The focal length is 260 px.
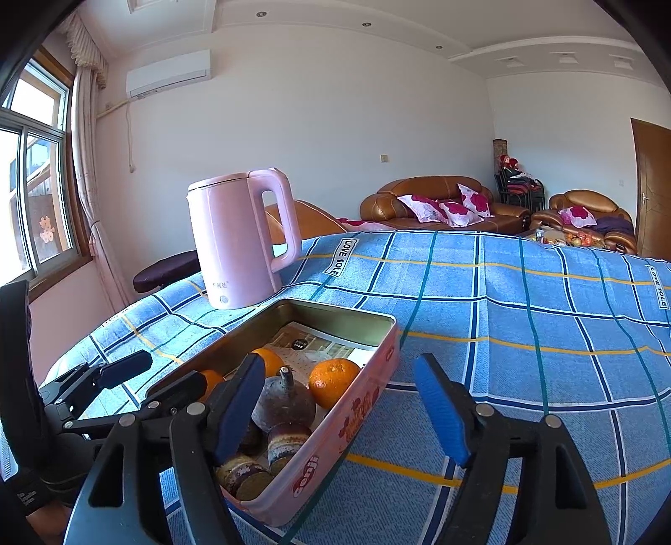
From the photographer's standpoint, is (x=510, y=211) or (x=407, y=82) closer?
(x=407, y=82)

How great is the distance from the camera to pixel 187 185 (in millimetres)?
1798

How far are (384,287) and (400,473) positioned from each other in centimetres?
27.7

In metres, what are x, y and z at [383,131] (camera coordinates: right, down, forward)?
(0.493, -1.743, 2.434)

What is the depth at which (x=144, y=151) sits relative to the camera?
1501 mm

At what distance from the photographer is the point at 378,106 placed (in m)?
2.318

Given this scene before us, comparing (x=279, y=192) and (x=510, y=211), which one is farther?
(x=510, y=211)

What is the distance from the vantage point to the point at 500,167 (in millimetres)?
3049

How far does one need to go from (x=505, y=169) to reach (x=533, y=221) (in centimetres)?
104.2

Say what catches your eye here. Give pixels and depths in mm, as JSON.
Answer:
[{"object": "dark pomegranate-like fruit", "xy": [285, 405], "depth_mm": 159}, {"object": "pink tin box", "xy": [357, 403], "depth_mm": 168}, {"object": "pink electric kettle", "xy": [243, 239], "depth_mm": 380}]

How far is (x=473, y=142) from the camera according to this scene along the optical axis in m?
3.042

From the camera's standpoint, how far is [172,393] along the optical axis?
120 millimetres

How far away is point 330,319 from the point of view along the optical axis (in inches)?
11.12

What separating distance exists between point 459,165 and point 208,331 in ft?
12.243

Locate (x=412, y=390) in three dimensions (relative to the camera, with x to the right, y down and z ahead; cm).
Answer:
(6.4, 8.8, 20.4)

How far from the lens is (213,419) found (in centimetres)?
6.9

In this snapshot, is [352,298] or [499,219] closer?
[352,298]

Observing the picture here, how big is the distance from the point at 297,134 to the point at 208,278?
221.4cm
